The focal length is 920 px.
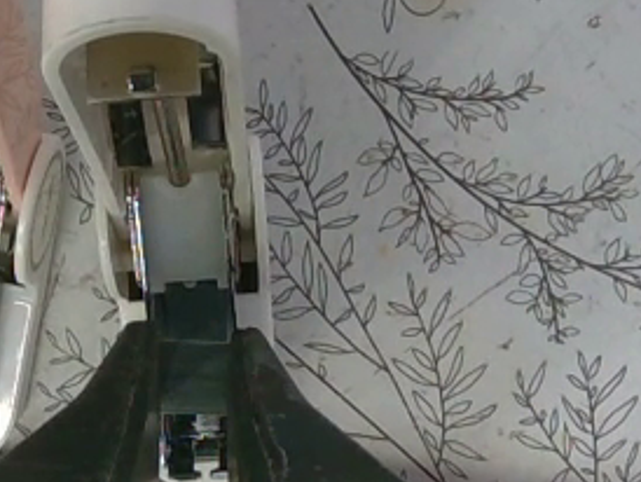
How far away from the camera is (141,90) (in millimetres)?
107

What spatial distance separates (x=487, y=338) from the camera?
0.177 m

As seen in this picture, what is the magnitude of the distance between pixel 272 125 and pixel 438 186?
0.106ft

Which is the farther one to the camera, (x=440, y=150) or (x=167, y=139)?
(x=440, y=150)

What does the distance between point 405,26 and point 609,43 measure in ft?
0.118

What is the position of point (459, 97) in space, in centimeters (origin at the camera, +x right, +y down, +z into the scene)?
(2.4, -2.6, 16.8)

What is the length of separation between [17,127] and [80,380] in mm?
62

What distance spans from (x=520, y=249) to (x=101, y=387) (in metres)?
0.092

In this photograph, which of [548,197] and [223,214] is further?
[548,197]

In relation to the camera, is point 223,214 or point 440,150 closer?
point 223,214

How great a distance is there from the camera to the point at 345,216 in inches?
6.70

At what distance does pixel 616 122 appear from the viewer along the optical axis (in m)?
0.172

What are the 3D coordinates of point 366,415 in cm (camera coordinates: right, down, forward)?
(0.8, 3.3, 17.8)

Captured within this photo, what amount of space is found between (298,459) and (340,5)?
3.82 inches

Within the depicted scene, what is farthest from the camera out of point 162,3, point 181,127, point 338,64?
point 338,64

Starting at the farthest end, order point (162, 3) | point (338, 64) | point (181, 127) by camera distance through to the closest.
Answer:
point (338, 64)
point (181, 127)
point (162, 3)

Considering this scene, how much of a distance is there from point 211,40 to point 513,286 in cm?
9.7

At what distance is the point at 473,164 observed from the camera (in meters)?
0.171

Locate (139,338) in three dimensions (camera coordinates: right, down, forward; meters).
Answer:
(-0.027, 0.014, 0.132)

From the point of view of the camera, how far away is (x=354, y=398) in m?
0.177

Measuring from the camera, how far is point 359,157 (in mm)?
168

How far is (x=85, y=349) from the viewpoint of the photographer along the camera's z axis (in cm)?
17.0

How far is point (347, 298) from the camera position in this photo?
17.3 centimetres
